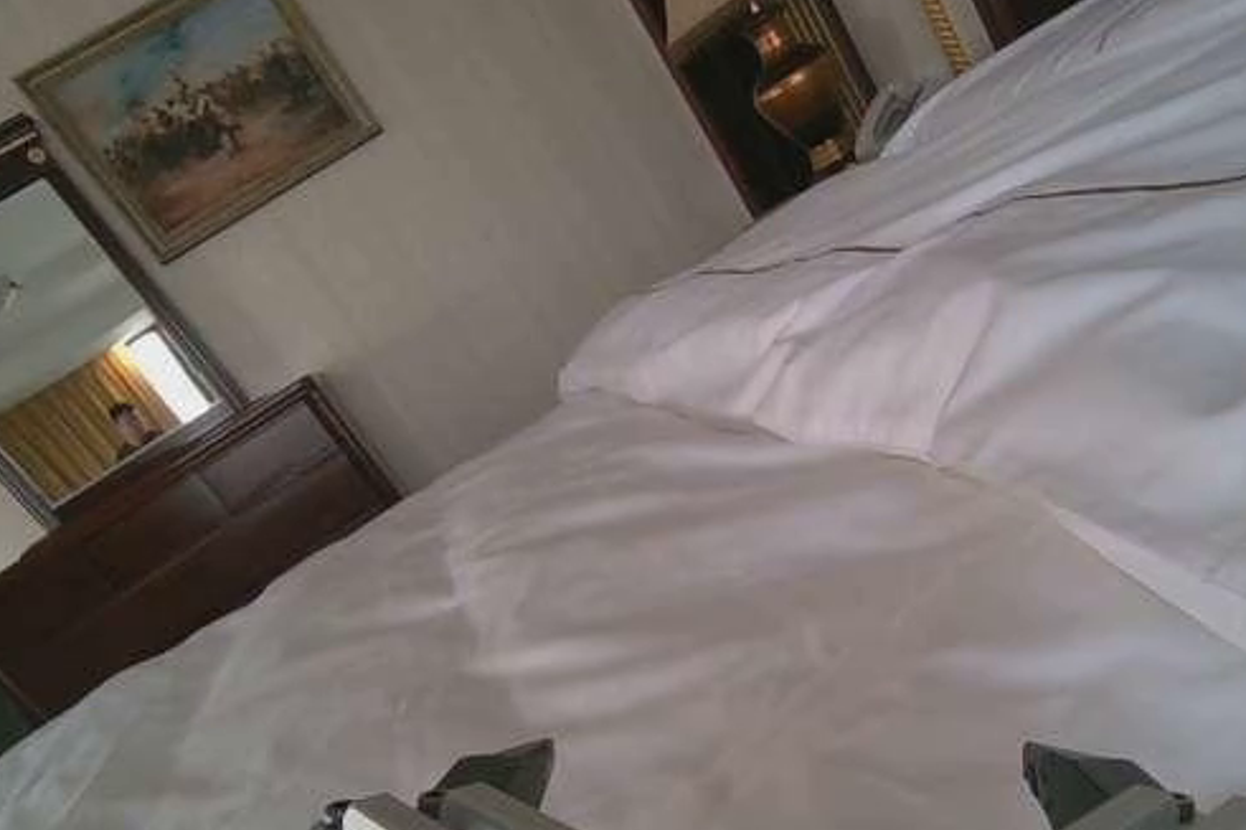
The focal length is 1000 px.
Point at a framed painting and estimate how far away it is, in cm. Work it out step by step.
Position in the image: (209, 100)
Opposite edges: (90, 170), (313, 34)
Apparent span = √((313 − 90)² + (170 − 34)²) = 261 px
Real span ≈ 79.2 cm
Distance from the camera = focal length × real span ÷ apparent span = 1000 × 79.2 ÷ 261 = 303.4 cm
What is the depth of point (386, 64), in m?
3.193
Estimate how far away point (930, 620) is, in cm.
39.7
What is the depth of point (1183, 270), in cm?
36.2
